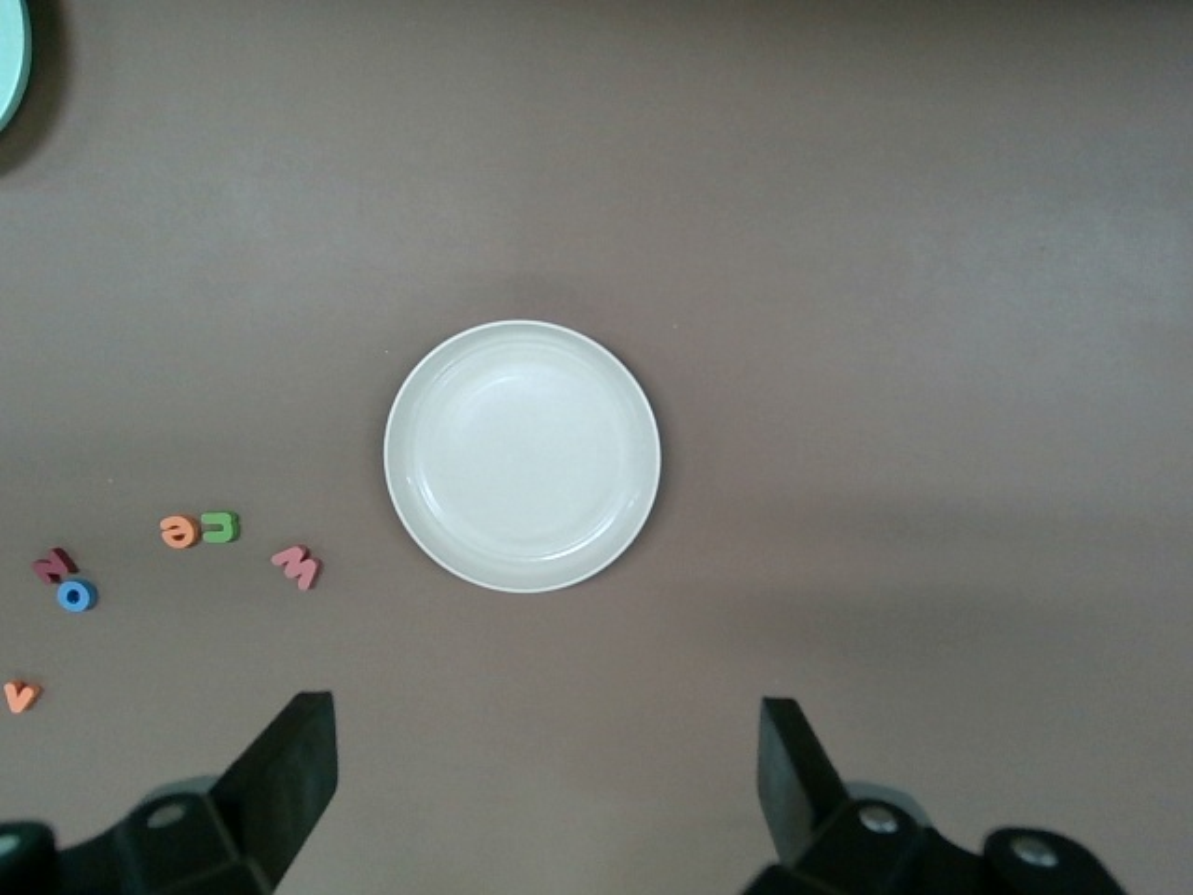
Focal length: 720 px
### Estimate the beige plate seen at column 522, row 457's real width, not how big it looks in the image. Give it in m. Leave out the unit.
0.20

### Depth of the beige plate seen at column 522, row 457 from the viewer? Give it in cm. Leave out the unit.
53

